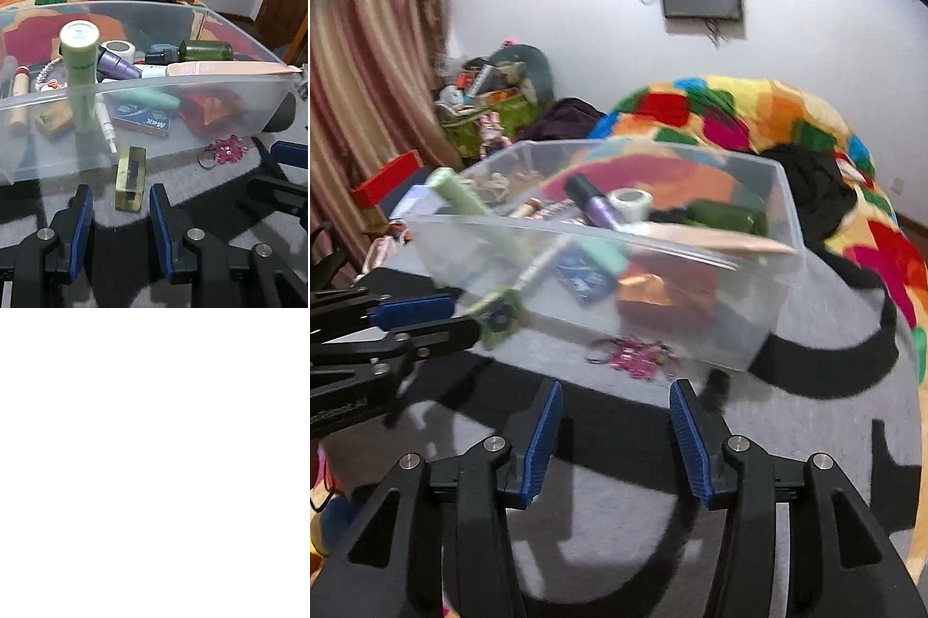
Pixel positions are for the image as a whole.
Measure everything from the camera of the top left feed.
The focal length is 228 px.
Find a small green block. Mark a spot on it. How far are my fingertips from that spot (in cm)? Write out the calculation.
Where the fingertips would meet: at (122, 192), depth ≈ 13.1 cm
Small green block: at (130, 178), depth ≈ 13.2 cm
Ahead = object depth - fingertip depth = 13.2 - 13.1 = 0.1 cm
Right of the fingertips ≈ 0.5 cm
Down from the fingertips ≈ -0.9 cm
Total distance = sqrt(ahead^2 + right^2 + down^2) = sqrt(0.1^2 + 0.5^2 + (-0.9)^2) = 1.0 cm
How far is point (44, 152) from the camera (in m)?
0.13
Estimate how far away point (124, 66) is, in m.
0.21
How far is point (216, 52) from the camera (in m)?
0.21
